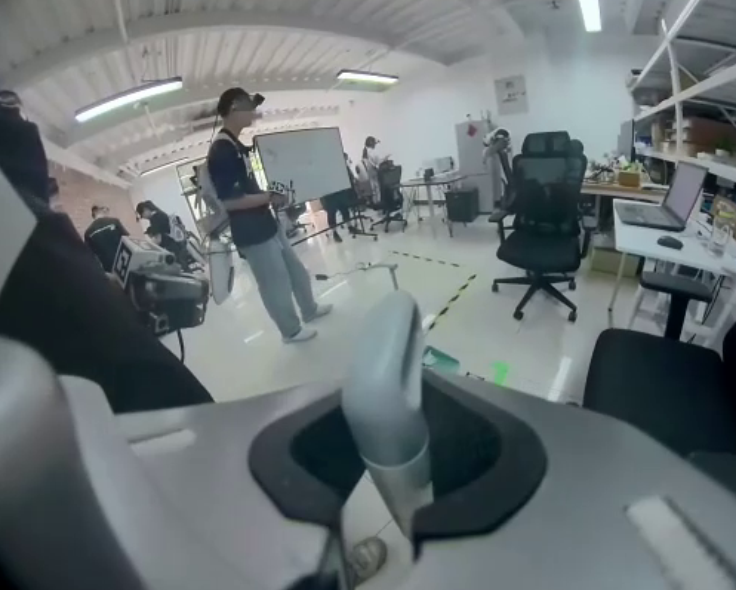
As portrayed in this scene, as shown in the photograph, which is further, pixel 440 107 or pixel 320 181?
pixel 440 107

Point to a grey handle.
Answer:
(382, 363)

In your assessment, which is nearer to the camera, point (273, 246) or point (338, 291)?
point (273, 246)

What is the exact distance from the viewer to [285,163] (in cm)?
236.4

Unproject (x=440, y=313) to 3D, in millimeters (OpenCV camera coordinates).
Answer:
(532, 145, 1602)

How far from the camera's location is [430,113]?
3352 millimetres

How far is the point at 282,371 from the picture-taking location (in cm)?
156.3

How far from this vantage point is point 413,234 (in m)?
3.178

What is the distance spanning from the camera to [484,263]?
2.007 metres

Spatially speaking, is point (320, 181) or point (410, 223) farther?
point (410, 223)

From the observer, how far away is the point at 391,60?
2.678m

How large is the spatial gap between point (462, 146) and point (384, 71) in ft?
7.703

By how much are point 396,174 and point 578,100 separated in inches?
119.97

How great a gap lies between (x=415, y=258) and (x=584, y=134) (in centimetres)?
302.8

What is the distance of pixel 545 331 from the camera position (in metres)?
1.144

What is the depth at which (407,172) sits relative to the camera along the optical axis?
4.436 meters

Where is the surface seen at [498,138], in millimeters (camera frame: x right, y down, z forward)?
(1319, -1607, 1722)

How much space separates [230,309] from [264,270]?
164.8cm
